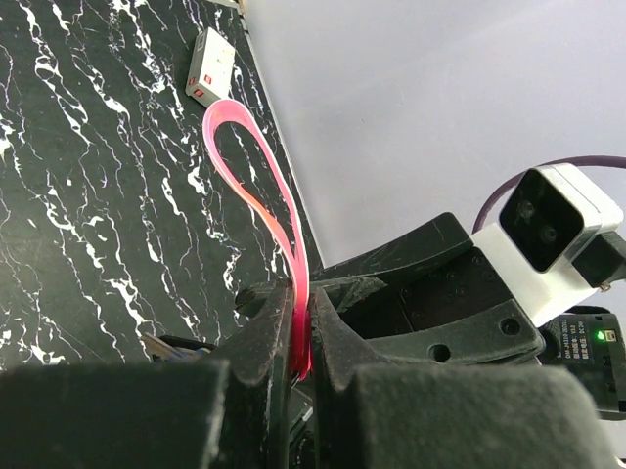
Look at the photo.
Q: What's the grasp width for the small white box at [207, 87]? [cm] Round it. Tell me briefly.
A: Somewhere near 6 centimetres.
